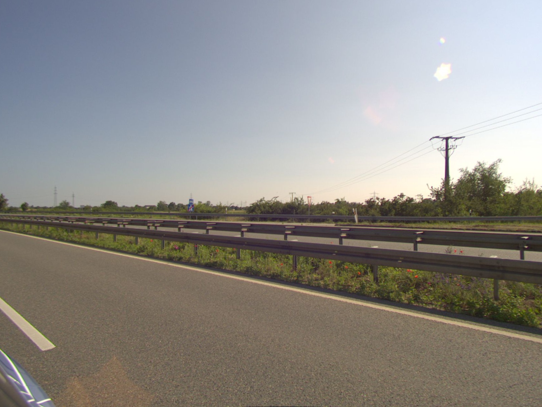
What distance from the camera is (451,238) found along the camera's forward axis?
7413 millimetres

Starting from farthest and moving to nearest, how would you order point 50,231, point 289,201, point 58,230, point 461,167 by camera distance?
point 461,167 > point 289,201 > point 50,231 > point 58,230

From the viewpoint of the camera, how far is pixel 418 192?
33.9 m

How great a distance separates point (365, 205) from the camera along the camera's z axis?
34923 millimetres

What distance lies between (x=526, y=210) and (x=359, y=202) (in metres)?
15.9

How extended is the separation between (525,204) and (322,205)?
68.2ft

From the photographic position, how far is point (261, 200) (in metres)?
39.8

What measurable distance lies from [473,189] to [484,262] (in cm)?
4430

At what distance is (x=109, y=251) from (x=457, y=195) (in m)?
34.0

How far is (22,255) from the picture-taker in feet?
34.6

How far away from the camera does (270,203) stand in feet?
128

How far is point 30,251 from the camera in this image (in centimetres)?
1146

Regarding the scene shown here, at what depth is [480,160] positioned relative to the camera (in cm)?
4454

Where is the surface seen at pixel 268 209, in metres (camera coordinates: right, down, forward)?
(-0.26, 0.71, 38.60)

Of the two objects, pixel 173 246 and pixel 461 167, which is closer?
pixel 173 246

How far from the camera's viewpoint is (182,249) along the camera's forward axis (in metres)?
11.1

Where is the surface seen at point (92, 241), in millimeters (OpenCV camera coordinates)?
(-7361, 1526, 14318)

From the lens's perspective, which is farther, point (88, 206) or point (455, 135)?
point (88, 206)

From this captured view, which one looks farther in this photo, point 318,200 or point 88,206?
point 88,206

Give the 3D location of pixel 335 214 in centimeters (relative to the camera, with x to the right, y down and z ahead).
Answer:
(616, 101, 3202)

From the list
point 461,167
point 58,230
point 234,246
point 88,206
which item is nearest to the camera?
point 234,246

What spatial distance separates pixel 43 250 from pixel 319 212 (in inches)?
1098

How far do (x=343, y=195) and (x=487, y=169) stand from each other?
68.3 feet
